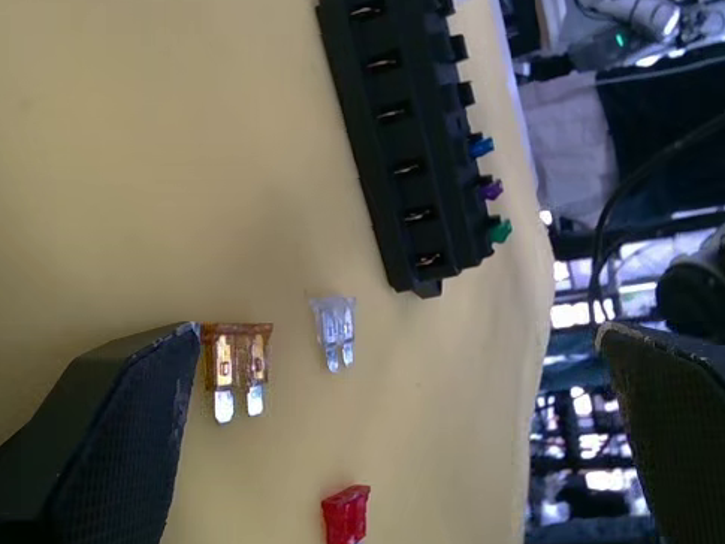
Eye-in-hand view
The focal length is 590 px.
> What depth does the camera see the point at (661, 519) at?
0.083 meters
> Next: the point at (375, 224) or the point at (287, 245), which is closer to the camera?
The point at (287, 245)
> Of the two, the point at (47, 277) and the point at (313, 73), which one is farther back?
The point at (313, 73)
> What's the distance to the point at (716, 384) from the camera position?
0.071 meters
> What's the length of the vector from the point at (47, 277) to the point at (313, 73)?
0.120 meters
